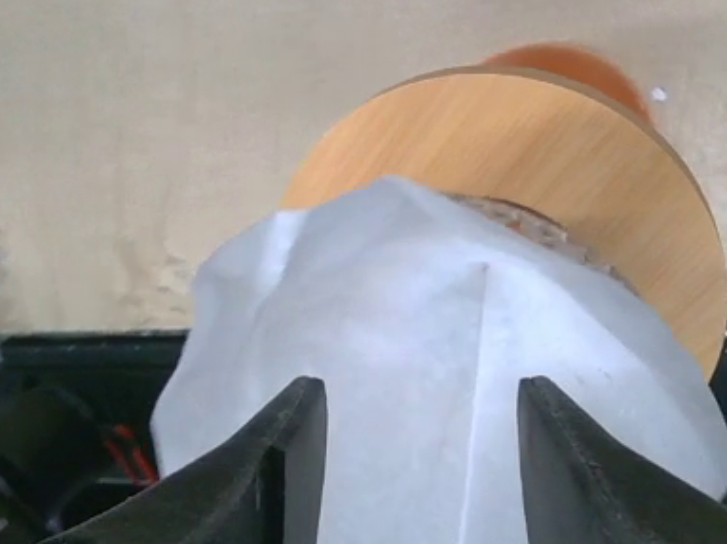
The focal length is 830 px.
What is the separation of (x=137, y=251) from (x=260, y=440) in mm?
323

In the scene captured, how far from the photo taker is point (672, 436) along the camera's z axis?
0.438 feet

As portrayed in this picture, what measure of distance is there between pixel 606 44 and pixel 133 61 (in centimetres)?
20.3

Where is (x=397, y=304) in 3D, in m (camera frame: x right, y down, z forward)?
(0.006, 0.006, 0.139)

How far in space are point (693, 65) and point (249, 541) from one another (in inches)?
10.88

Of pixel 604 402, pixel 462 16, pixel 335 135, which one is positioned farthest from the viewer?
pixel 462 16

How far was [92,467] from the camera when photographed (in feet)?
1.460

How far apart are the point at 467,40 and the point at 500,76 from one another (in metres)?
0.145

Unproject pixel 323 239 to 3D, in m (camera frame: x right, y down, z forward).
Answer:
(-0.006, -0.005, 0.138)

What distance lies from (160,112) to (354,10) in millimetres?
104

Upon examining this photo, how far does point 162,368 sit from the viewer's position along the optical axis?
1.429ft

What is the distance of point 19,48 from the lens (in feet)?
1.278

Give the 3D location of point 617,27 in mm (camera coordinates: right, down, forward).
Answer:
(96, -92, 307)

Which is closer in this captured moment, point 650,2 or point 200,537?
point 200,537

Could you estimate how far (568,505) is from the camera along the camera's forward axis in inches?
3.84

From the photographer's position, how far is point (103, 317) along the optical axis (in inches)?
17.30

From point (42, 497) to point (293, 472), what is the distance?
0.337m

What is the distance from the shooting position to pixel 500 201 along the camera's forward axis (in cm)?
19.8

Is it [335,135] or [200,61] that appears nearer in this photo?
[335,135]

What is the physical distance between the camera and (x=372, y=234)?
136mm

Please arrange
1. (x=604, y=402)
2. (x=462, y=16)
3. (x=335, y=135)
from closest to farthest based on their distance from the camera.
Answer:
(x=604, y=402)
(x=335, y=135)
(x=462, y=16)

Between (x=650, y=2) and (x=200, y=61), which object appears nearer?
(x=650, y=2)

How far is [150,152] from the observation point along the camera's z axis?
1.280 feet
